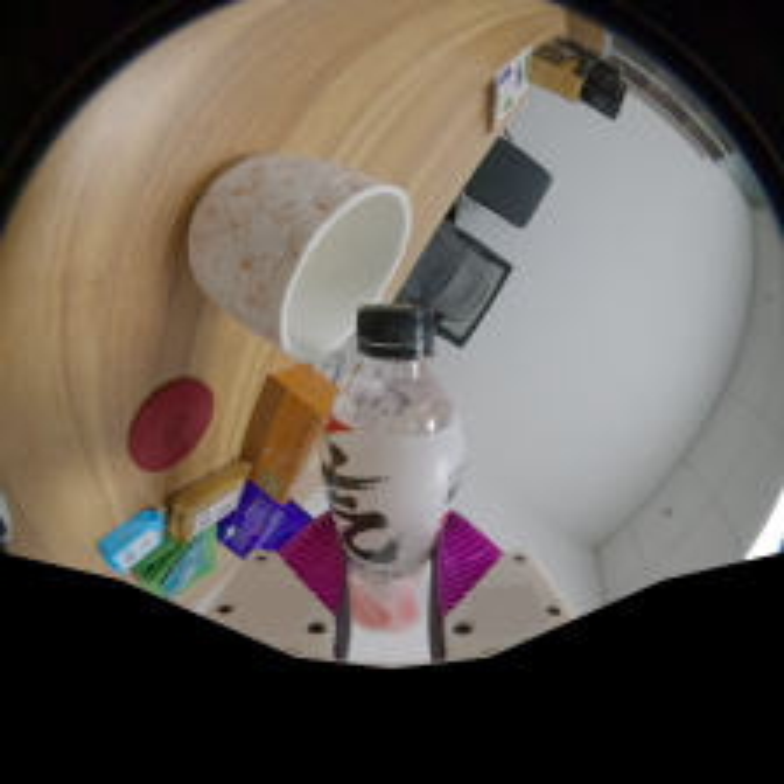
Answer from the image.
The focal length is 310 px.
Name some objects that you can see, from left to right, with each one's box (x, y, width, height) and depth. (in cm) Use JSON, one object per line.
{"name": "dark red round coaster", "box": [130, 378, 84, 94], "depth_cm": 18.5}
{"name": "green snack packet", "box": [161, 525, 56, 73], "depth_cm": 28.8}
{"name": "cardboard box", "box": [168, 462, 84, 84], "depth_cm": 26.7}
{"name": "blue snack packet", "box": [217, 483, 95, 77], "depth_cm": 36.5}
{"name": "purple snack packet", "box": [217, 483, 59, 77], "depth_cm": 35.8}
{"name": "cardboard box", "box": [242, 364, 98, 140], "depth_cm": 29.2}
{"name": "purple snack packet", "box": [256, 500, 56, 50], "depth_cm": 37.5}
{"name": "black chair", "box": [396, 220, 115, 126], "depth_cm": 103.7}
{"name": "black chair", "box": [462, 136, 91, 92], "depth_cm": 104.4}

